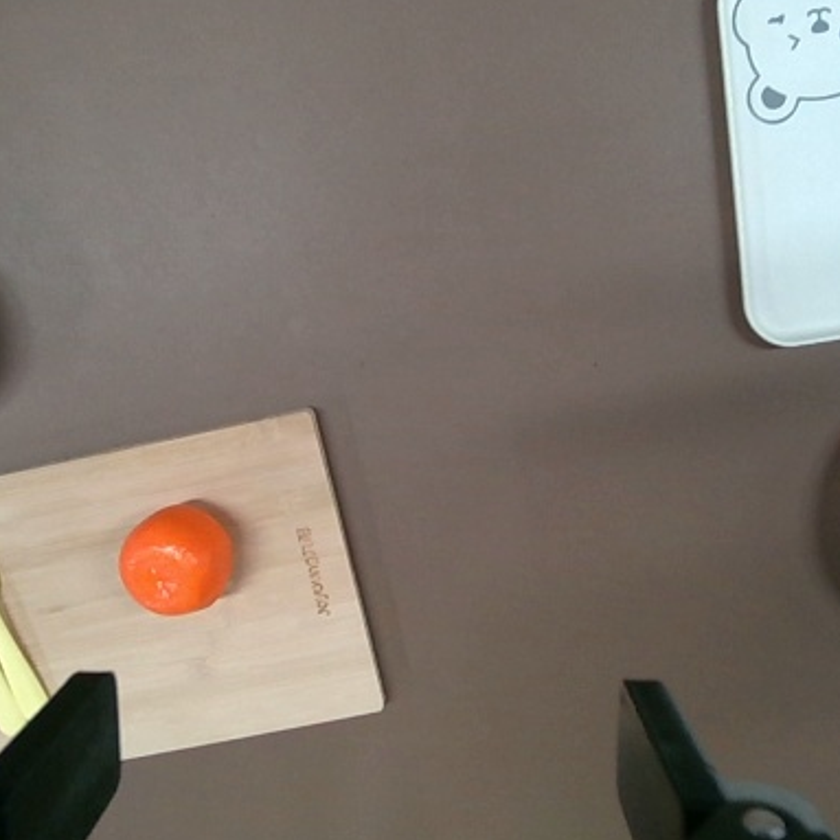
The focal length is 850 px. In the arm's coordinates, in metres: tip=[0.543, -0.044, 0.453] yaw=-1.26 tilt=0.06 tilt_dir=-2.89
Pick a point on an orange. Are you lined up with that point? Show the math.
Orange: pixel (176, 555)
Spot straight below the gripper: (412, 399)
Error right in the image ~ -0.156 m
Error up in the image ~ -0.093 m
Image right, in the arm's axes = (cos(yaw), sin(yaw)) = (cos(-1.26), sin(-1.26)) = (0.306, -0.952)
Image up, in the arm's axes = (-sin(yaw), cos(yaw)) = (0.952, 0.306)
Move = error right * image right + error up * image up = -0.156 * (0.306, -0.952) + (-0.093) * (0.952, 0.306) = (-0.136, 0.120) m
New position = tip + move = (0.543, -0.044) + (-0.136, 0.120) = (0.407, 0.076) m
Length of the move = sqrt((-0.136)**2 + 0.120**2) = 0.181 m
Lined up (within 0.02 m)? 0.181 >= 0.02, so no
